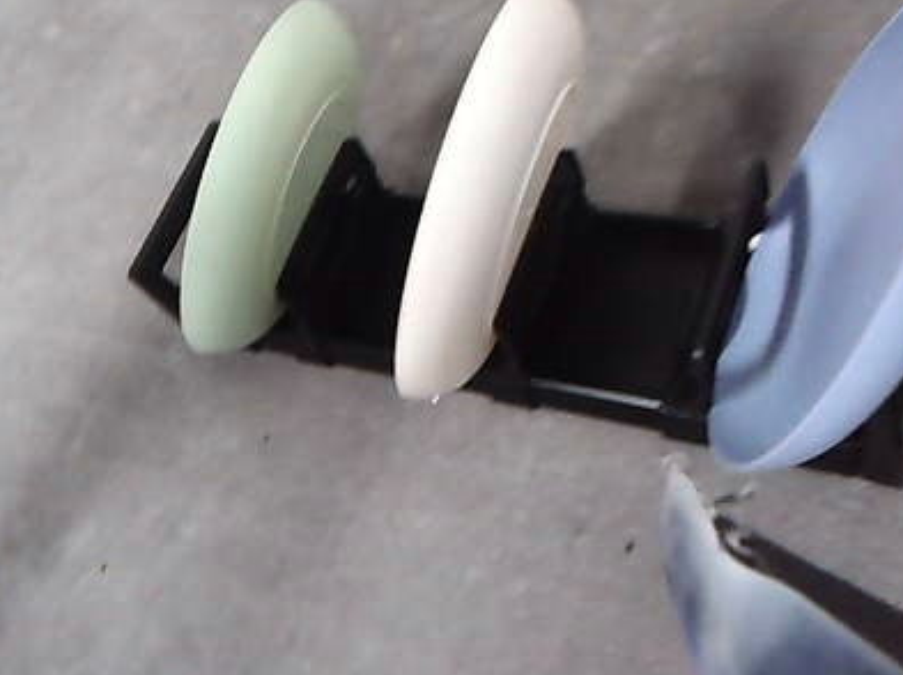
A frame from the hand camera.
[request] Determine whether the pale green plate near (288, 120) is within 0.2 m of the end-effector fingertips. Return a boolean.
[reply] False
